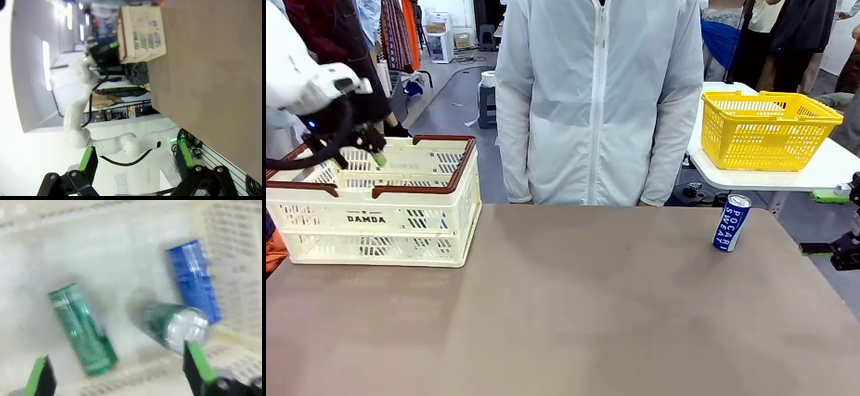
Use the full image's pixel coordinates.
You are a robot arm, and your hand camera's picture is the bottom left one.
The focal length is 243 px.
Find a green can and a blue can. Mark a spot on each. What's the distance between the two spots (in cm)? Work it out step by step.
Green can: pixel (82, 329), depth ≈ 30.9 cm
Blue can: pixel (195, 278), depth ≈ 32.5 cm
Difference in the image plane ≈ 16.9 cm
Depth difference = 32.5 − 30.9 = 1.6 cm
Straight-line distance = √(difference in the image plane² + depth difference²) = √(16.9² + 1.6²) = 17.0 cm
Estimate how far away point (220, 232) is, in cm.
32.5
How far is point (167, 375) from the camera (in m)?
0.323
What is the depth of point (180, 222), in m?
0.359
